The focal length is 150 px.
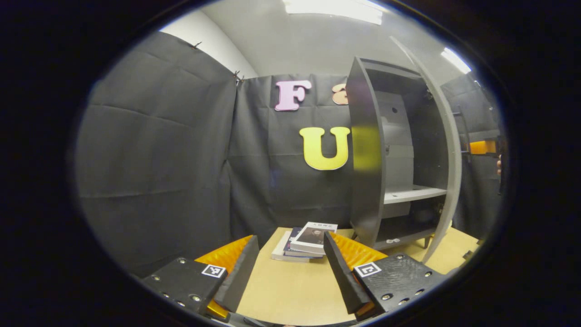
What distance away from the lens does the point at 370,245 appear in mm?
145

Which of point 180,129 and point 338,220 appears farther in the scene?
point 338,220

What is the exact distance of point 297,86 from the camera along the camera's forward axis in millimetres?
387

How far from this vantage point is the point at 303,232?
23.6 cm

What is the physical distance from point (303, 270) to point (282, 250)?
2.17 inches

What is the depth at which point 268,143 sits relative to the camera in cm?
37.5

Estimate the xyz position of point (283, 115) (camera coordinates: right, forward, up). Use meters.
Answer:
(-0.018, 0.383, 0.161)

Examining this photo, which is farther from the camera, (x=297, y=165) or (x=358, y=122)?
(x=297, y=165)

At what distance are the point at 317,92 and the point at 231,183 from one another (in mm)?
386

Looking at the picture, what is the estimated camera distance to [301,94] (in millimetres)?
383

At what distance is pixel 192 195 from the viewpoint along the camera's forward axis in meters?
0.26

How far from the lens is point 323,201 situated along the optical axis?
350 mm

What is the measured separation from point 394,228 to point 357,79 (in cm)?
30.2

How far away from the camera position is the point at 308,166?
1.179 feet

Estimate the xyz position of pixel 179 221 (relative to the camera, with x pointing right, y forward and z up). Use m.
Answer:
(-0.228, 0.215, -0.130)

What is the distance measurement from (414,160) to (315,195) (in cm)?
26.1

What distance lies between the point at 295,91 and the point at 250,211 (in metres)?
0.42

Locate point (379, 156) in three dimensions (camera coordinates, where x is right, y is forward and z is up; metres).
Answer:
(0.108, 0.150, 0.013)

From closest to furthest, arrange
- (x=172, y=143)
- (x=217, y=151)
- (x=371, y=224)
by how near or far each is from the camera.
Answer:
(x=371, y=224), (x=172, y=143), (x=217, y=151)

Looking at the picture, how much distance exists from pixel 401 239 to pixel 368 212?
0.09 metres

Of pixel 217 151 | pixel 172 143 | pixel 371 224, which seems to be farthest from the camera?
pixel 217 151

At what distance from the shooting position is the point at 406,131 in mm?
236

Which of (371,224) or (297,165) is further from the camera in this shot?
(297,165)
